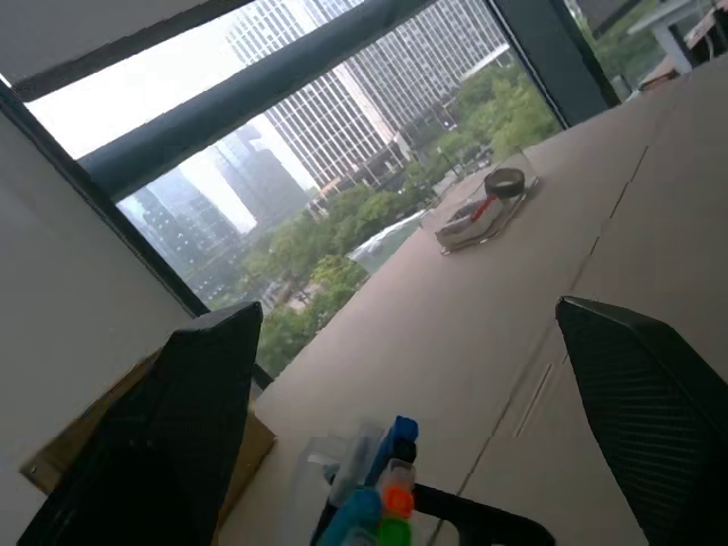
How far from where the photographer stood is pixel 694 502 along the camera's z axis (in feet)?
0.209

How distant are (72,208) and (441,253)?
2.073 feet

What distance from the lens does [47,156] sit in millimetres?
752

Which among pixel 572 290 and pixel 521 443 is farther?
pixel 572 290

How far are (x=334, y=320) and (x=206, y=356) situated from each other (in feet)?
2.279

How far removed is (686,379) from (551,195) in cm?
51.9

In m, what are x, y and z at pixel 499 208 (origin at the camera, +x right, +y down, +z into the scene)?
(0.168, -0.085, 0.564)

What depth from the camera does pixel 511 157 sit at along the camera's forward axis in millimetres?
599

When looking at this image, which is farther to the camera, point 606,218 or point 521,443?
point 606,218

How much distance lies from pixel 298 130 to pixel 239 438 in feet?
5.036

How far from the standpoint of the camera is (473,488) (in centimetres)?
23.2

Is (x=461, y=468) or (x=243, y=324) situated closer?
(x=243, y=324)

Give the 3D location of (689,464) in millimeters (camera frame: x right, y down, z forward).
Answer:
(46, 27, 63)

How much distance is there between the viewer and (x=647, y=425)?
7.1cm

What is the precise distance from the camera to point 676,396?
0.064 metres

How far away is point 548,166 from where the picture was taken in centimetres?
64.2

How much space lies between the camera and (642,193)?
0.386m
